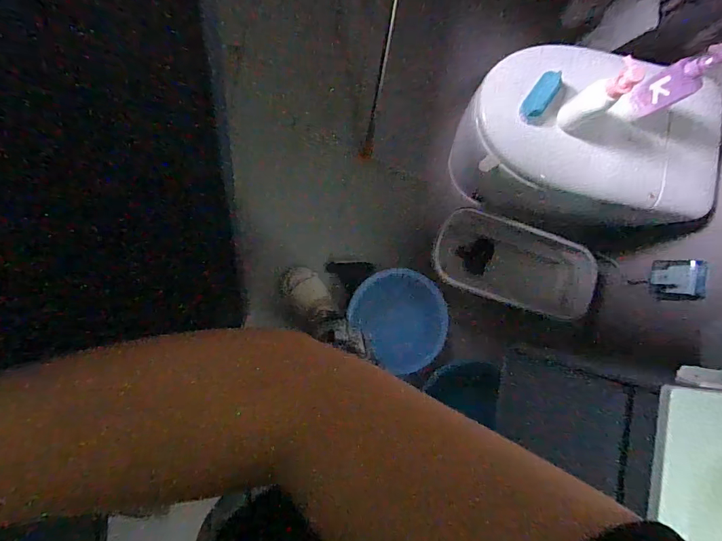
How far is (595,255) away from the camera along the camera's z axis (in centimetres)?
136.7

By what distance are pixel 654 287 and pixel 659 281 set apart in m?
0.021

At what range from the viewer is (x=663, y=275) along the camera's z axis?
1254 mm

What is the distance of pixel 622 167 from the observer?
1.125m

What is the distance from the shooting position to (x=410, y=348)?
1.303 m

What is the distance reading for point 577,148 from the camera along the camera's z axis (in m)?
1.188

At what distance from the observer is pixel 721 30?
114.7 centimetres

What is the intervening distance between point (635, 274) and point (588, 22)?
2.830 ft

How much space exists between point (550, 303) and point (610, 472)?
78.1 cm

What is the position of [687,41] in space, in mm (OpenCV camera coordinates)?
(965, -676, 1212)

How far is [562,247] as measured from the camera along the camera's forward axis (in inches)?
54.40

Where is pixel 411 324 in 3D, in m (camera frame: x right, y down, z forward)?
(0.161, 0.172, 1.306)

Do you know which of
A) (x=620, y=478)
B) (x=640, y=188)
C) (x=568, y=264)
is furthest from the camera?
(x=568, y=264)

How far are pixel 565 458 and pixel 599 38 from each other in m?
1.329

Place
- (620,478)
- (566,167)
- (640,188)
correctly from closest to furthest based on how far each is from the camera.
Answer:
(620,478) → (640,188) → (566,167)

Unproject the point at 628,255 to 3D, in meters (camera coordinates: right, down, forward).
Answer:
(0.857, -0.047, 1.316)

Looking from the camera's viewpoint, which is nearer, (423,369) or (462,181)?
(423,369)

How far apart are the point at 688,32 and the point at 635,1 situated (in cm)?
17.9

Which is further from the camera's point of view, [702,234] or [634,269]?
[634,269]

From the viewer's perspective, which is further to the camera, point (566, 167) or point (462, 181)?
point (462, 181)

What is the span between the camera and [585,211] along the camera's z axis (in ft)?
4.229

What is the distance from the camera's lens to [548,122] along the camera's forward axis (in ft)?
3.432

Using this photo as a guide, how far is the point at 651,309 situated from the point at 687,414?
0.455m
